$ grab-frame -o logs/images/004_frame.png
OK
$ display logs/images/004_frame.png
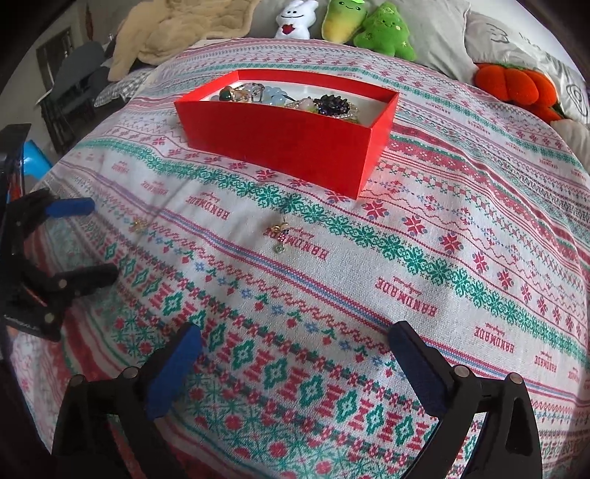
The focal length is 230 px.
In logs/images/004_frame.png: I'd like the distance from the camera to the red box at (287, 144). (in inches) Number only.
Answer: 5.4
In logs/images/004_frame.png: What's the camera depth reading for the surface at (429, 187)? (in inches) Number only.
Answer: 5.9
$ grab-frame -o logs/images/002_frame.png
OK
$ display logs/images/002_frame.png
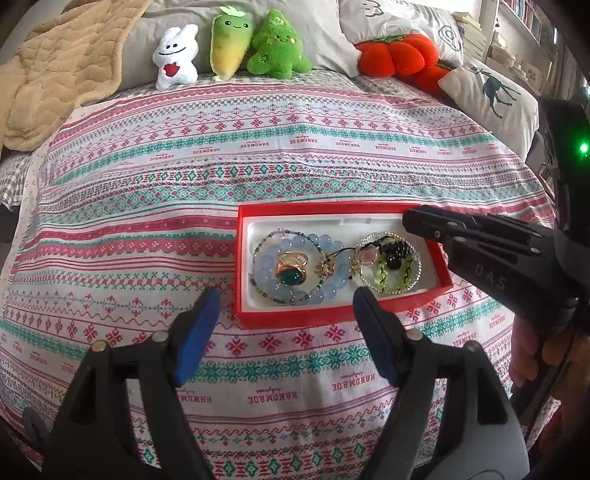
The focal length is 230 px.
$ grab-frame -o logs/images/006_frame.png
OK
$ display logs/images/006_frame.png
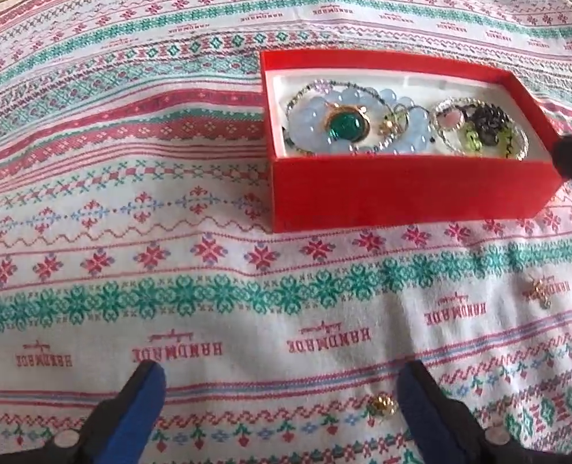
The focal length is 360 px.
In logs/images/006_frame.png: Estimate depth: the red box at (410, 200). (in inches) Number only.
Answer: 6.8
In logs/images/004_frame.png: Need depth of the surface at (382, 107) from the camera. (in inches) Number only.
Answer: 5.7
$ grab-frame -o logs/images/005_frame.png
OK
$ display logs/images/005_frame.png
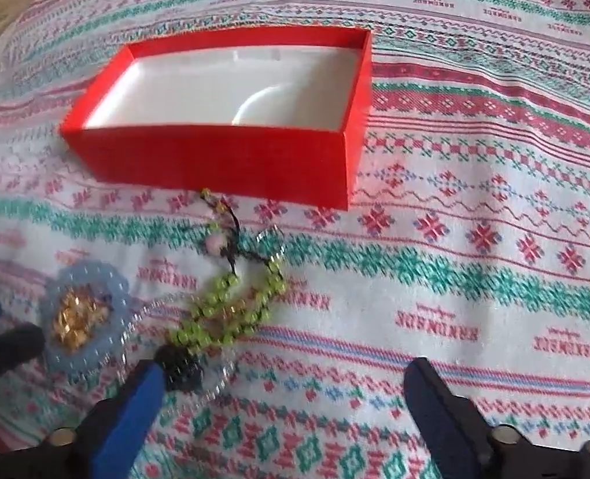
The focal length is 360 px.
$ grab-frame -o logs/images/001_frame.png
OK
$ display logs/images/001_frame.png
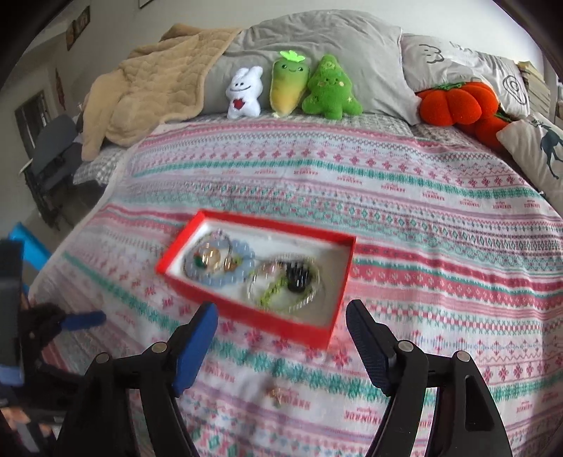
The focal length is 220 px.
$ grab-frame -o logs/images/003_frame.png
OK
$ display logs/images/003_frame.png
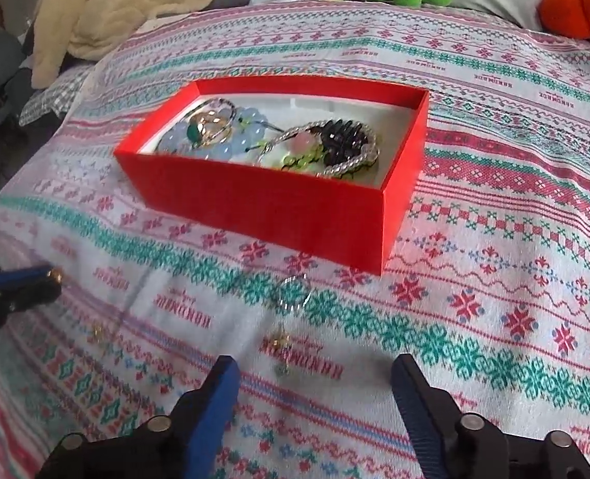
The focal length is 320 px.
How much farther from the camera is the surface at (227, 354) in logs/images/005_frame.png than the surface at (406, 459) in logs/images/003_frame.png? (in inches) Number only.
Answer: 2.5
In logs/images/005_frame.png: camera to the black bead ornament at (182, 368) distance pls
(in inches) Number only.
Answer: 5.7
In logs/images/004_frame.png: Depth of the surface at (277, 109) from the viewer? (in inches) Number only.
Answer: 4.6
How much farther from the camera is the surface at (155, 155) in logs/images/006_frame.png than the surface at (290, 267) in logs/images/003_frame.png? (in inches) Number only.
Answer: 1.4
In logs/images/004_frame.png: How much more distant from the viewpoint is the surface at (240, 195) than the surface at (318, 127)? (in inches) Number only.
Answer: 1.3
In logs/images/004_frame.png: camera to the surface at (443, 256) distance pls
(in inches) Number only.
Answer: 4.7
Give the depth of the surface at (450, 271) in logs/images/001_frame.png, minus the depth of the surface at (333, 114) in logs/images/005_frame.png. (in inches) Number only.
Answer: 1.1
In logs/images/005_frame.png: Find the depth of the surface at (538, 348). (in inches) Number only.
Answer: 5.2
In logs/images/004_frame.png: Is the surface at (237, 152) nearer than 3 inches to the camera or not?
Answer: No.
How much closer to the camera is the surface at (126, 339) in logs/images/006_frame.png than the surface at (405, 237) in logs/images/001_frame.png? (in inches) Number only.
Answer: 3.9
